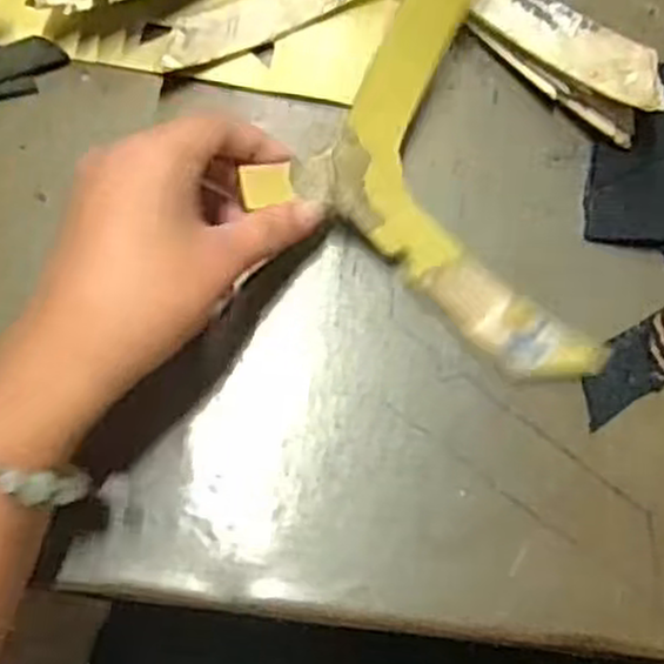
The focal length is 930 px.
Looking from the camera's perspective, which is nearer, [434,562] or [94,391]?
[94,391]

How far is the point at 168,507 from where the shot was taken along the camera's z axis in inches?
14.13

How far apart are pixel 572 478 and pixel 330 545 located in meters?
0.10

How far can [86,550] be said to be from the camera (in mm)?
351

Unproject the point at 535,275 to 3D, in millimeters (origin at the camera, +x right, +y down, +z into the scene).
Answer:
(84, -23, 387)

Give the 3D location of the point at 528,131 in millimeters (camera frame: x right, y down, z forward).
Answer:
(85, -88, 407)

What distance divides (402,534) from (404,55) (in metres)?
0.19

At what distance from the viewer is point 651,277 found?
1.277 feet

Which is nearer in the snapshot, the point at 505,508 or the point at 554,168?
the point at 505,508

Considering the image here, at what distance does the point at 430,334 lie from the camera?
1.244ft

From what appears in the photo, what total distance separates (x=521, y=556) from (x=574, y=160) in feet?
0.55

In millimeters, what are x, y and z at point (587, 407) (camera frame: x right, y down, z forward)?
(102, 30, 374)

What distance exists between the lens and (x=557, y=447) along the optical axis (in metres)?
0.37

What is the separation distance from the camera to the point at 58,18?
40.7cm

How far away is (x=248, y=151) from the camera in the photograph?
14.13 inches

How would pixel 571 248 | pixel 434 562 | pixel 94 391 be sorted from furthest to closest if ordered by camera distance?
pixel 571 248 → pixel 434 562 → pixel 94 391

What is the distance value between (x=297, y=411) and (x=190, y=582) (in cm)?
7.7

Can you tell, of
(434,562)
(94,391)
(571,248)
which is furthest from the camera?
(571,248)

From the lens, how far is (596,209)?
398mm

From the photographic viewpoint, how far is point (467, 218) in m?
0.39

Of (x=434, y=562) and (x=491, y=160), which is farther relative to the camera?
(x=491, y=160)

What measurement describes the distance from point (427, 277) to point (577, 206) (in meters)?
0.07

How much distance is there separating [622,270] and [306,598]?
18.6 centimetres
